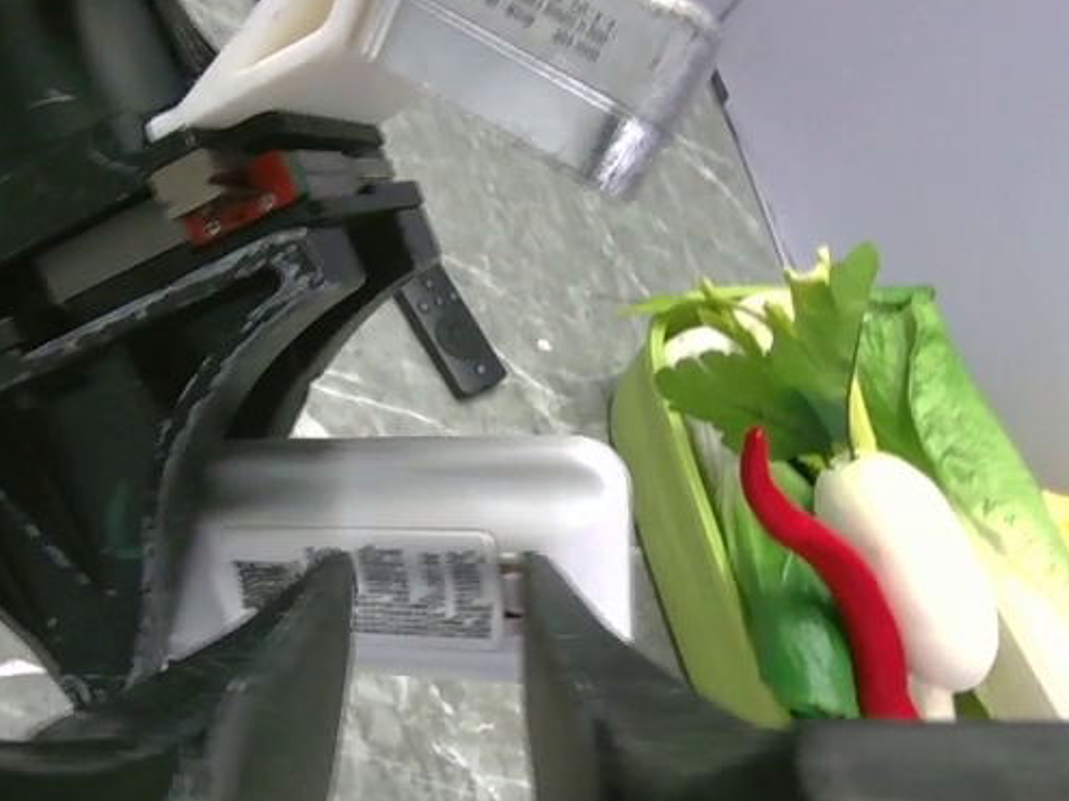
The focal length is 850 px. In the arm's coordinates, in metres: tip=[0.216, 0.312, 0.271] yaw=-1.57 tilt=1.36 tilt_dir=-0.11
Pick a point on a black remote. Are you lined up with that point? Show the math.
Black remote: pixel (437, 314)
Going straight down, the gripper lands at: (416, 587)
Error right in the image ≈ 0.112 m
Error up in the image ≈ 0.264 m
Image right, in the arm's axes = (cos(yaw), sin(yaw)) = (cos(-1.57), sin(-1.57)) = (0.001, -1.000)
Image up, in the arm's axes = (-sin(yaw), cos(yaw)) = (1.000, 0.001)
Move = error right * image right + error up * image up = 0.112 * (0.001, -1.000) + 0.264 * (1.000, 0.001) = (0.264, -0.112) m
Target = tip + move = (0.216, 0.312) + (0.264, -0.112) = (0.480, 0.200) m
Length of the move = sqrt(0.264^2 + (-0.112)^2) = 0.287 m
Lined up (within 0.02 m)? 0.287 >= 0.02, so no
